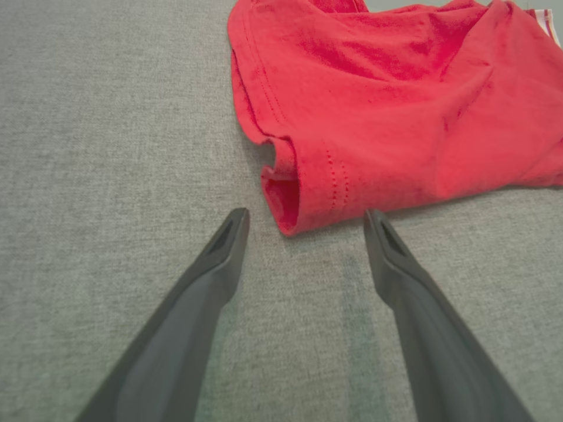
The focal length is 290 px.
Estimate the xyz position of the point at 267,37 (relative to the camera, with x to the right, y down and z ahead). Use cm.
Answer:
(-0.9, -11.4, 18.6)

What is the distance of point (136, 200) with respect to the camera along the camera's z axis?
0.386 ft

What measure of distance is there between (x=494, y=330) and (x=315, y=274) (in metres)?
0.07

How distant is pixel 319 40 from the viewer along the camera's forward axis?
0.595 ft

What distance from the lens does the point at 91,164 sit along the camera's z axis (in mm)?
124

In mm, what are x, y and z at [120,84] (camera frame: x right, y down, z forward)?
(-86, -68, 155)

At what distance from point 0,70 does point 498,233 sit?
0.27m

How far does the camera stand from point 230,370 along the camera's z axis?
9.2cm

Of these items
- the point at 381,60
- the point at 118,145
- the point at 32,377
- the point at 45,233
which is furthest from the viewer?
the point at 381,60

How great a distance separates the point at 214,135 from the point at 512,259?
0.15 meters

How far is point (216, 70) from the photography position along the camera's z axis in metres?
0.17

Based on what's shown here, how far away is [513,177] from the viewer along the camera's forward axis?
148 mm

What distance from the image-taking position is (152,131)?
13.9 cm

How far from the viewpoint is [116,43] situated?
17.8 cm

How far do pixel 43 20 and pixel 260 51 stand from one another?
147 millimetres

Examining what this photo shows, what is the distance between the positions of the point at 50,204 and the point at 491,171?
203mm

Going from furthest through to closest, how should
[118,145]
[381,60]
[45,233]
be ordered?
[381,60], [118,145], [45,233]

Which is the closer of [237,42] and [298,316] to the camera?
[298,316]

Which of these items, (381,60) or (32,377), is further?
(381,60)

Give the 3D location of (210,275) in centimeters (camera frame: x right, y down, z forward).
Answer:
(-1.9, 1.7, 7.9)

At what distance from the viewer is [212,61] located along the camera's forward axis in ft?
0.59

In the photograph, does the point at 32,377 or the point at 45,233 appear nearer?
the point at 32,377

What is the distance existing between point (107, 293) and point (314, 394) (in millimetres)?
75
